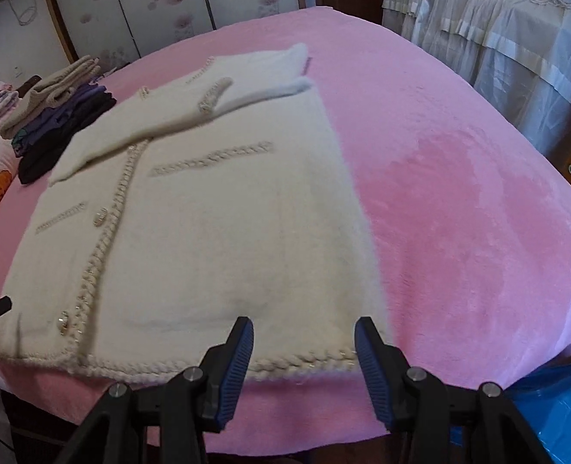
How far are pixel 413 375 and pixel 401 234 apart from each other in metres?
0.134

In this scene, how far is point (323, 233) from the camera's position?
0.633 ft

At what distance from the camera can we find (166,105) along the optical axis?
0.381 metres

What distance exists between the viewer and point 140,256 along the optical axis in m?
0.214

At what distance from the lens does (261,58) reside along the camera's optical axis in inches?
18.11

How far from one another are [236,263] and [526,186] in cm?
29.2

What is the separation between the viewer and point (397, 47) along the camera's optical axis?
448mm

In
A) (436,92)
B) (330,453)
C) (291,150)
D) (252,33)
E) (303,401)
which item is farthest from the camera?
(252,33)

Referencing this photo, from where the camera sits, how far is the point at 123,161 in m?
0.326

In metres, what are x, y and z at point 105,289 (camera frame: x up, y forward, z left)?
(-0.049, 0.199, 0.169)

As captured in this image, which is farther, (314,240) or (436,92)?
(436,92)

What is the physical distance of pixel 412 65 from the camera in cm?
37.2

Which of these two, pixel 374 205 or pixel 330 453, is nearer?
pixel 374 205

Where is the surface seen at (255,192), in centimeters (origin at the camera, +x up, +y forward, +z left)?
(3.5, 23.0, 2.7)

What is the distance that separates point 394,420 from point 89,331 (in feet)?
0.783

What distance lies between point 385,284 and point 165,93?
0.529m

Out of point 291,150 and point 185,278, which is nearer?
point 185,278

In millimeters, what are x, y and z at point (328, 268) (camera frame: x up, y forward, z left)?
(-25, 177, -29)

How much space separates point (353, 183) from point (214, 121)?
222 mm

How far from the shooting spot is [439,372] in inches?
5.33

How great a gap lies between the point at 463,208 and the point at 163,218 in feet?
0.893

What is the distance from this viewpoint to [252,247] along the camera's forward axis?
0.645 ft

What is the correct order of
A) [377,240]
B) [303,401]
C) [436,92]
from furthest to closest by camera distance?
[436,92]
[377,240]
[303,401]
